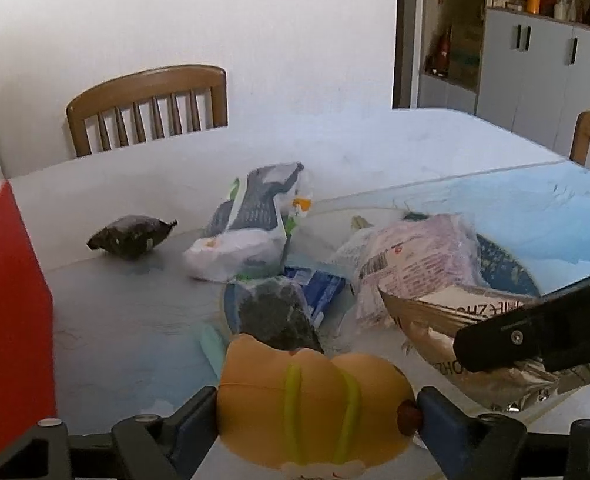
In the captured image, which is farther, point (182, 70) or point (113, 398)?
point (182, 70)

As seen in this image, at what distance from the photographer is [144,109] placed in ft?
3.834

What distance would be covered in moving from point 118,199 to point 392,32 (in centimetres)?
121.0

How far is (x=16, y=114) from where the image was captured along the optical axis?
1.024 metres

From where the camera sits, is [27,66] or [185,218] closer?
[185,218]

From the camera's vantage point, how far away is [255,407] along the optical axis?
0.426 feet

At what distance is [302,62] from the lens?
4.246 ft

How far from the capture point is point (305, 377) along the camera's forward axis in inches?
5.24

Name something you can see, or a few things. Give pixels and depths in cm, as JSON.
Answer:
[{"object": "yellow toy", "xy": [313, 406], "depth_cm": 12.8}]

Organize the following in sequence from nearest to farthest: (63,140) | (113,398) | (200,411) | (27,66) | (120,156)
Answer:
1. (200,411)
2. (113,398)
3. (120,156)
4. (27,66)
5. (63,140)

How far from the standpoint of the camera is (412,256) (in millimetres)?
273

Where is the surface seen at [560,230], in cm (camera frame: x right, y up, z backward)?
(27.0, 1.6, -39.2)

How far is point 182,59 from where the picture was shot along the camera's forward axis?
3.793ft

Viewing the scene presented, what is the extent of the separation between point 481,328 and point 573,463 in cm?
8.9

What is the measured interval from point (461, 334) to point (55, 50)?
1.235 meters

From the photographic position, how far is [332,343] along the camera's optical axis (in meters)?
0.272

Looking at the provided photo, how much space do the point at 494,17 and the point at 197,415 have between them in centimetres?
278.9

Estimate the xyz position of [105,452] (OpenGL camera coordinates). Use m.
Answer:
(-0.043, -0.046, -0.083)
